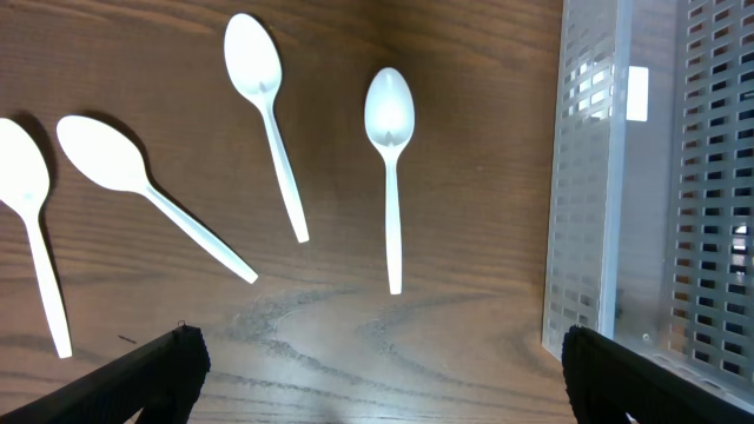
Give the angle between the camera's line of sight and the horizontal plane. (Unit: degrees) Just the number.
84

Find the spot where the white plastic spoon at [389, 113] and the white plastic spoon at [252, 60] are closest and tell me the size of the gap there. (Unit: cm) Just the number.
5.7

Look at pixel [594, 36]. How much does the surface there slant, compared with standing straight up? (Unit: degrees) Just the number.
10

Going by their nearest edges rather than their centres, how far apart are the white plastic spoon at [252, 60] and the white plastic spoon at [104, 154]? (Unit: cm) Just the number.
4.1

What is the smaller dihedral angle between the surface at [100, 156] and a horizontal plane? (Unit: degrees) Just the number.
6

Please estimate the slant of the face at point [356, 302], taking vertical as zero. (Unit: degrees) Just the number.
90

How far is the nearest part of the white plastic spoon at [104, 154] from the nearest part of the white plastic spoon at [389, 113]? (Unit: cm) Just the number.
9.8

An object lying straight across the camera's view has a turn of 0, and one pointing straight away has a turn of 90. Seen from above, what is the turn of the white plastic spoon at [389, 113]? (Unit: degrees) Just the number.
89

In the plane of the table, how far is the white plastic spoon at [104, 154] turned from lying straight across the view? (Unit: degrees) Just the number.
47

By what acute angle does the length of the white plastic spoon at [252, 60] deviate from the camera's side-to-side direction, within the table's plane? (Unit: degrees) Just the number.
81

